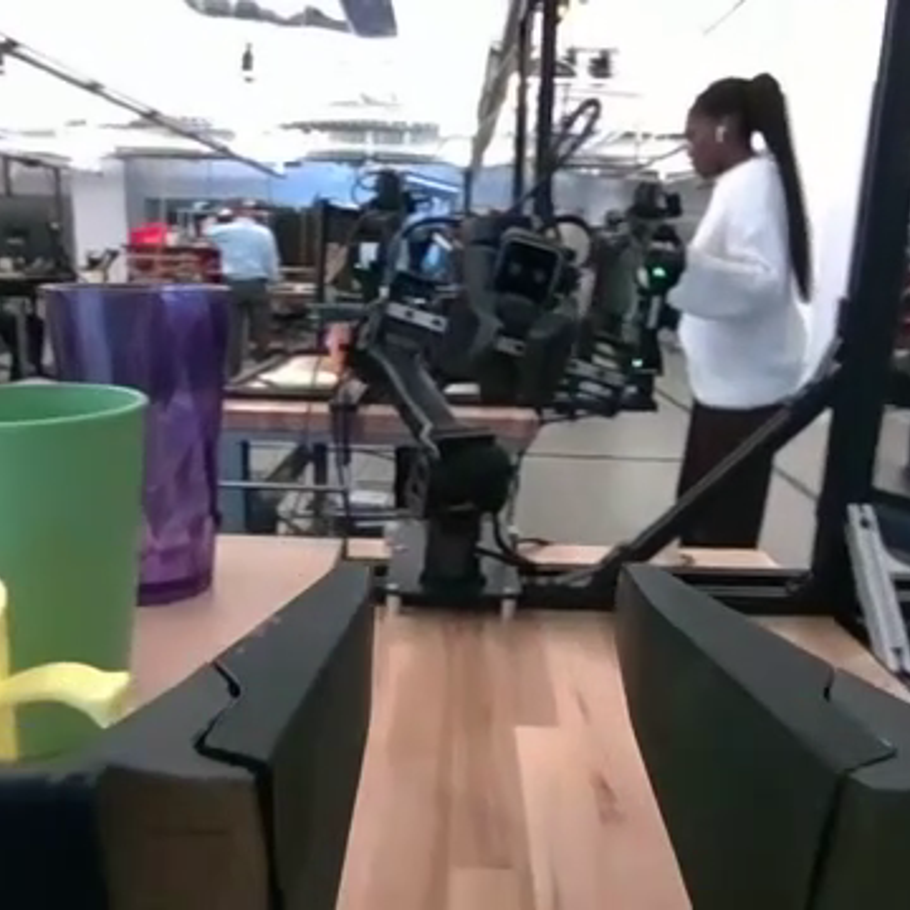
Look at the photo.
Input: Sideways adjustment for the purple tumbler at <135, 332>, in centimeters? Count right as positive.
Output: -15.2
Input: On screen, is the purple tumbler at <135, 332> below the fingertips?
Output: no
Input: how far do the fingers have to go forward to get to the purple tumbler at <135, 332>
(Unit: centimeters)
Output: 28.5
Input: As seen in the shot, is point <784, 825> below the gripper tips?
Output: yes
